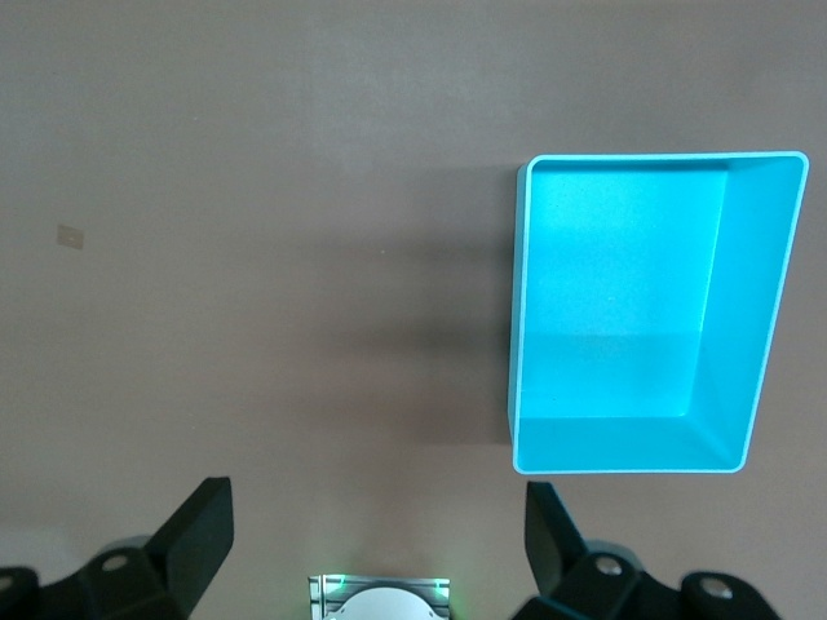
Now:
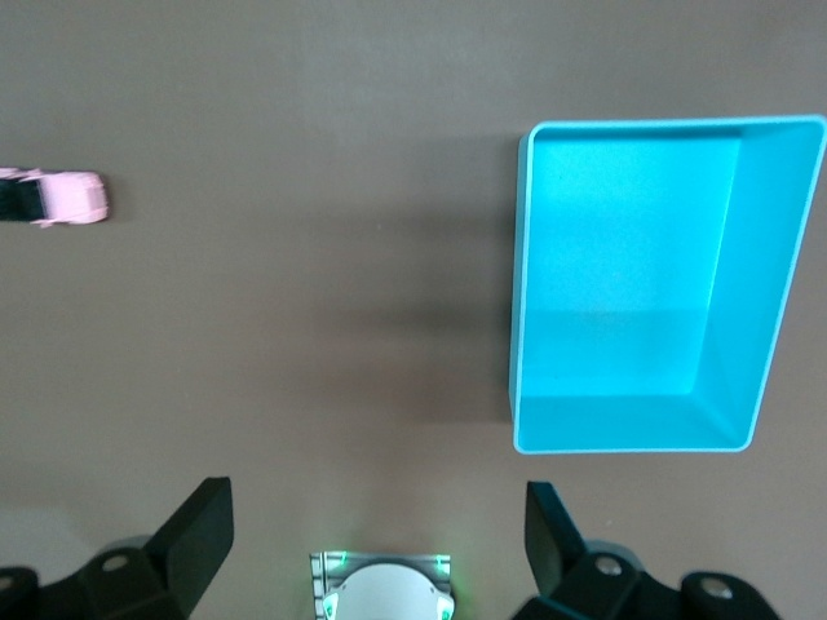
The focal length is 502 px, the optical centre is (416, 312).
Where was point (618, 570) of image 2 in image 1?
on the gripper
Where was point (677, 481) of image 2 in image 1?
[674, 503]
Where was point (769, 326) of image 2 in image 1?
[759, 350]
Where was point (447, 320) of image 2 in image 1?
[448, 344]
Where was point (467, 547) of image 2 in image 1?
[465, 570]
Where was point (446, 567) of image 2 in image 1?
[445, 591]
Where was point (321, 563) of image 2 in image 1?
[319, 587]
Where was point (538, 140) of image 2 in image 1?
[535, 171]
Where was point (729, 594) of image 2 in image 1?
on the gripper
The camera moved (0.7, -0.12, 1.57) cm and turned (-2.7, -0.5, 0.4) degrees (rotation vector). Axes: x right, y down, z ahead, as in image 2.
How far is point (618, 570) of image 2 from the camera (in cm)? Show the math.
Match in image 1: it moves with the camera, so can't triangulate
Estimated depth ≈ 10.2 cm
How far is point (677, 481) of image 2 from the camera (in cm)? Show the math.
Match in image 1: (674, 503)
Lens distortion: small
With the camera's turn undone = (674, 503) rotated by (2.7, 0.5, -0.4) degrees = (676, 475)
Disparity in y = 475 − 481 = -6 px, too small to triangulate
Estimated depth ≈ 64.3 cm
